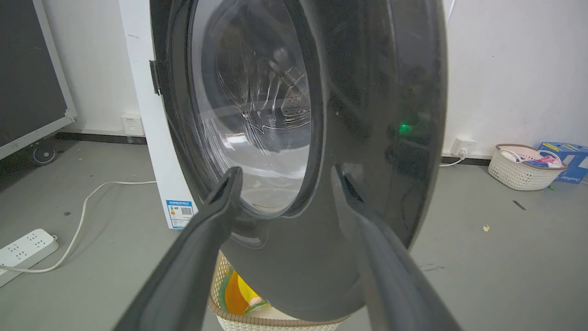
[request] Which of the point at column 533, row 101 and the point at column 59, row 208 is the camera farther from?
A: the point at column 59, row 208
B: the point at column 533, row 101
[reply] B
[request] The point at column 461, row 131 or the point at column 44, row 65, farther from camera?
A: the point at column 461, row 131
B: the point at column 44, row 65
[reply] A
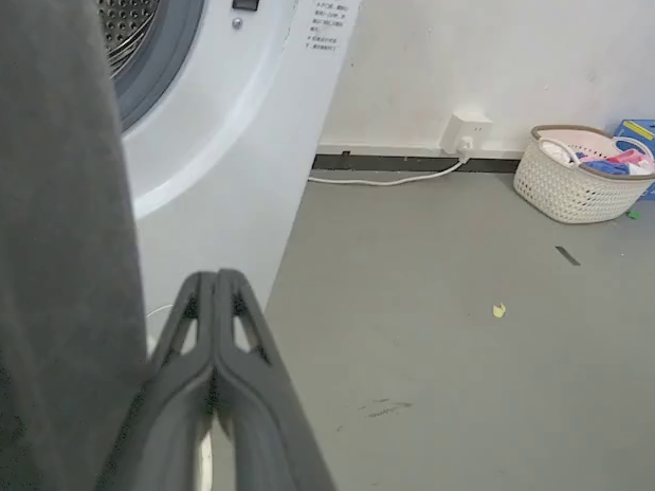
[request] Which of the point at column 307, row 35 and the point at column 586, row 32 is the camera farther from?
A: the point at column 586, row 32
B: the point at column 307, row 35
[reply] A
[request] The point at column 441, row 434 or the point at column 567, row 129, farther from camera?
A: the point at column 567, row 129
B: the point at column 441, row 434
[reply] A
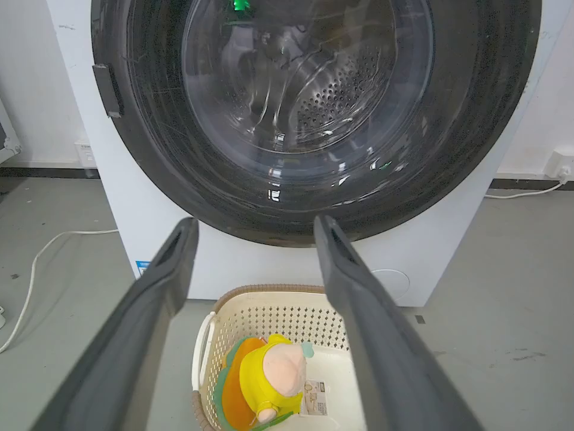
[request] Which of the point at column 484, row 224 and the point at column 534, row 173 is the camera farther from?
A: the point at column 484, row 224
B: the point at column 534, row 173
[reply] B
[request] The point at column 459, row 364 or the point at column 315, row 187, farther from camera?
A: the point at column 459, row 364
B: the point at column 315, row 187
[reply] A
